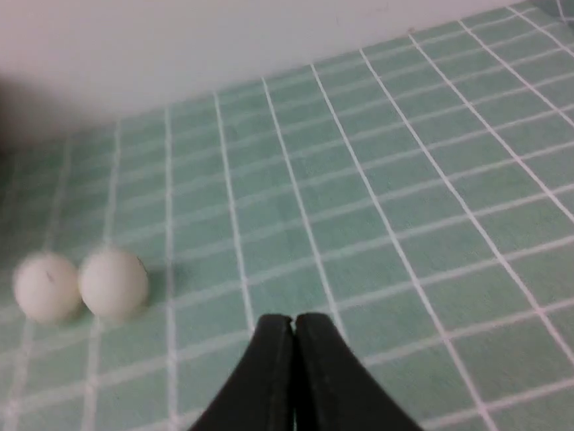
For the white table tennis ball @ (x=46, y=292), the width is 3.7 cm.
